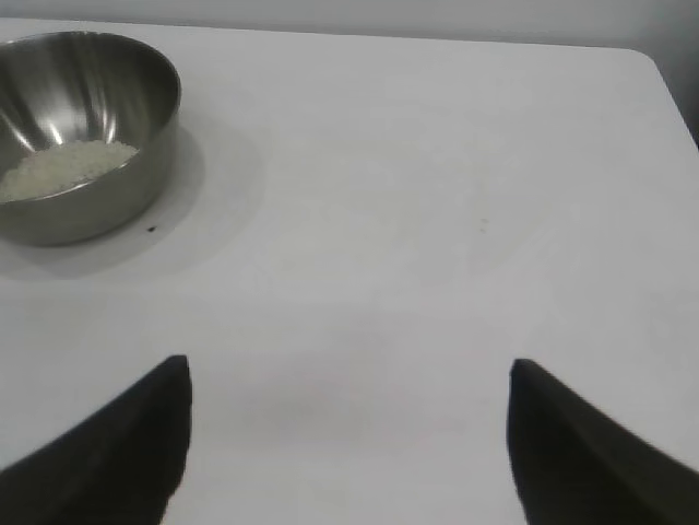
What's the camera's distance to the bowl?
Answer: Approximately 50.7cm
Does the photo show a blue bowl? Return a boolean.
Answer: False
